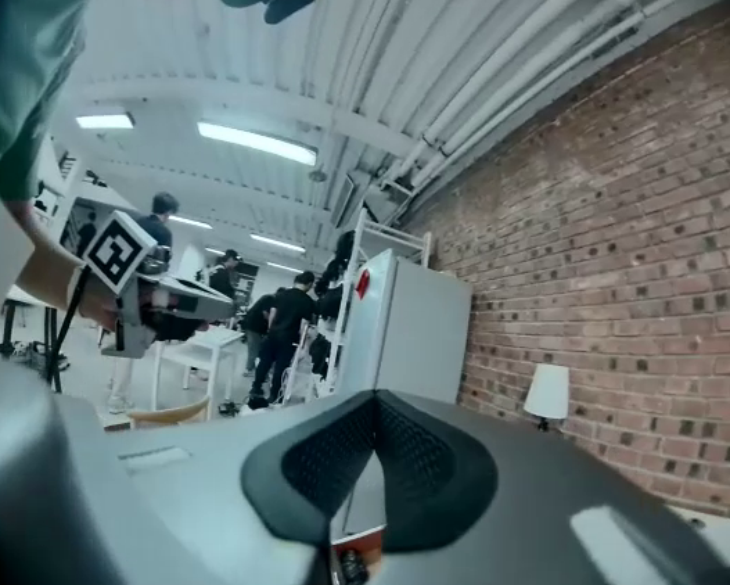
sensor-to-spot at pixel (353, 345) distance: 1100mm
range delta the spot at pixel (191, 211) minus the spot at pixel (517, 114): 2639mm
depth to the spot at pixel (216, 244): 3983mm
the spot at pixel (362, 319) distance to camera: 1066mm
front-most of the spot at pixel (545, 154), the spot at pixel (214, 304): the spot at pixel (214, 304)
